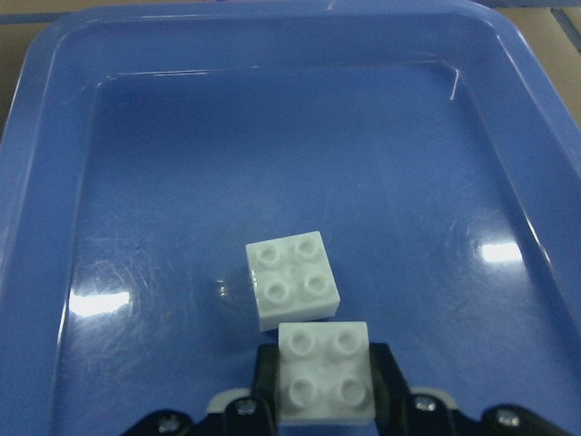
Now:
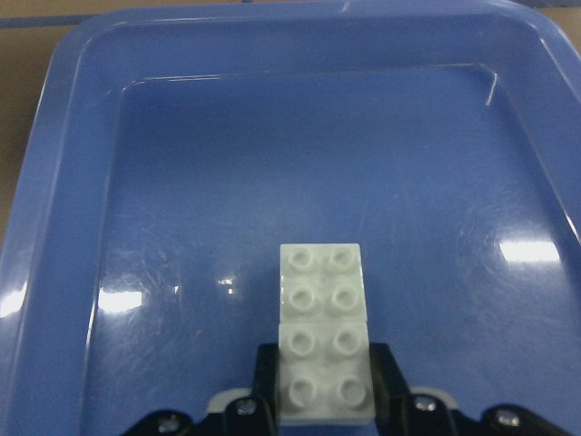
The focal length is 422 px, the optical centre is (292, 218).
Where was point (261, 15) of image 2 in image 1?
[231, 13]
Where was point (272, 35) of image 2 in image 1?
[243, 33]
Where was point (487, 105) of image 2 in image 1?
[450, 100]
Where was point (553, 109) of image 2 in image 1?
[508, 102]
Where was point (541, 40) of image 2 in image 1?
[497, 37]
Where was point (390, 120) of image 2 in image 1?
[356, 114]
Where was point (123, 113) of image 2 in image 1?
[98, 108]
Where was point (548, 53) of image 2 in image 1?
[504, 49]
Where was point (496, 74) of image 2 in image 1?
[457, 71]
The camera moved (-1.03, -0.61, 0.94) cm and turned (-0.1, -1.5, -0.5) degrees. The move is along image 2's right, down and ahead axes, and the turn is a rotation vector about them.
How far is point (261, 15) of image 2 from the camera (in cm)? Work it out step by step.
In image 1: (231, 13)
Lens distortion: small
Without the rotation = (231, 13) rotated by (0.1, 1.5, 0.5) degrees = (244, 12)
Parallax in x = 244 − 261 = -17 px
Pixels from centre = 244 − 292 = -48 px
Depth = (focal length × move right − pixels from centre × move ahead) ÷ parallax = (422 × (-1.03) − (-48) × 0.94) ÷ (-17) = (-434.66 − (-45.12)) ÷ (-17) = -389.54 ÷ (-17) = 22.9 cm
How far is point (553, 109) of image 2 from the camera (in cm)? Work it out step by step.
In image 1: (508, 102)
Lens distortion: small
Without the rotation = (508, 102) rotated by (0.1, 1.5, 0.5) degrees = (523, 102)
Parallax in x = 523 − 553 = -30 px
Pixels from centre = 523 − 292 = 231 px
Depth = (focal length × move right − pixels from centre × move ahead) ÷ parallax = (422 × (-1.03) − 231 × 0.94) ÷ (-30) = (-434.66 − 217.14) ÷ (-30) = -651.8 ÷ (-30) = 21.7 cm
